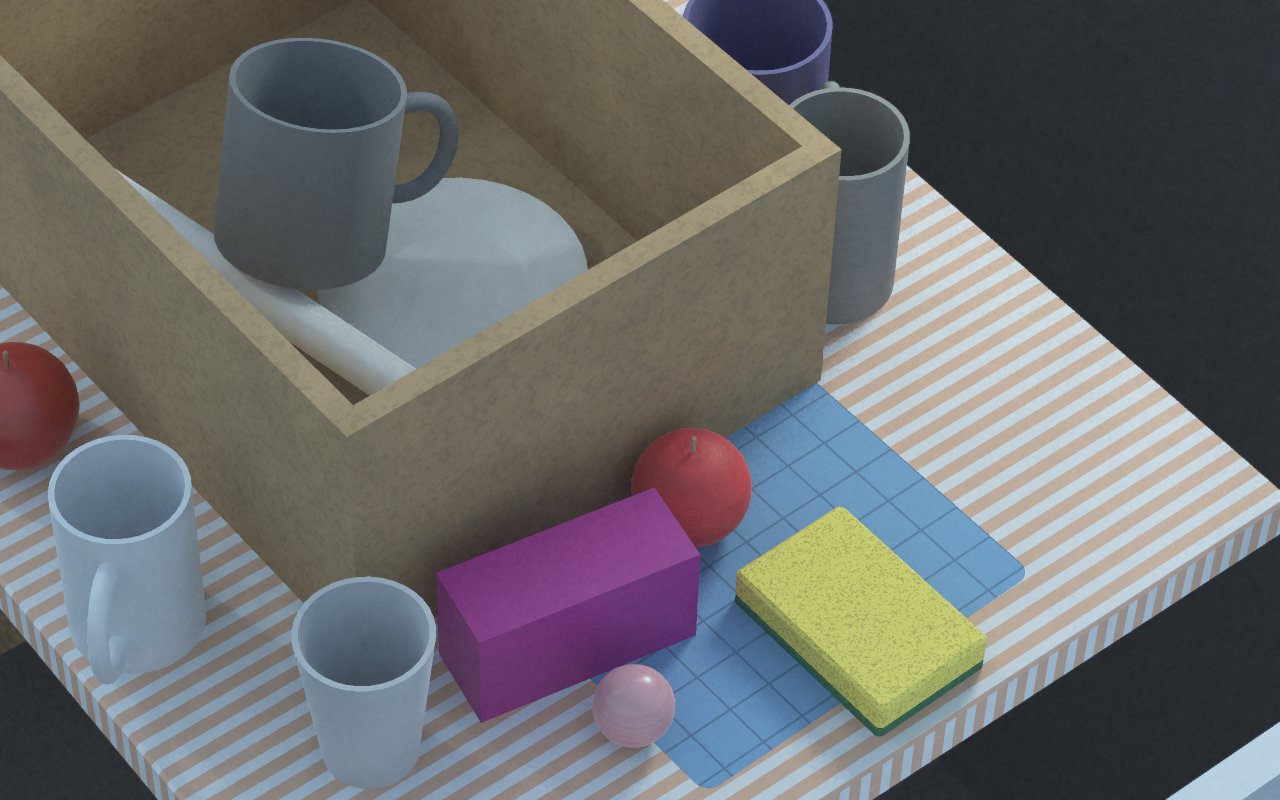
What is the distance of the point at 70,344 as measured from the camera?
6.092ft

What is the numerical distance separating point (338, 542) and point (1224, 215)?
2.412ft

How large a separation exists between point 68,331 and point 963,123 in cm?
75.5

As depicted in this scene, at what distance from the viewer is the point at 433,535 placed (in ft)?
5.613

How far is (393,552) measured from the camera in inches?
66.79

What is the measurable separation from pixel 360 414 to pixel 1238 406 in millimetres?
828

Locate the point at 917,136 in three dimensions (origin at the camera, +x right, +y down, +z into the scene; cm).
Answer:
(19.0, -18.1, 243.7)

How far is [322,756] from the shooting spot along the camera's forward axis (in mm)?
1697

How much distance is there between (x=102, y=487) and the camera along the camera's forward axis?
5.646ft

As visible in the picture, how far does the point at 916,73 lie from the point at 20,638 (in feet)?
3.120

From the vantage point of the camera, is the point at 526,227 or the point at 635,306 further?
the point at 526,227

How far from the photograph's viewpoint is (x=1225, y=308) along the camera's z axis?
223.3 cm

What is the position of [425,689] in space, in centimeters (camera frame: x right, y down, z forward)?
(-10.0, 13.5, 165.1)

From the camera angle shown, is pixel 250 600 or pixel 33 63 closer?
pixel 250 600

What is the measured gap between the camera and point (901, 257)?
1.928 meters

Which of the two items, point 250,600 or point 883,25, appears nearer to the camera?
point 250,600

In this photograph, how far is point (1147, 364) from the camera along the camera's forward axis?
233.5cm
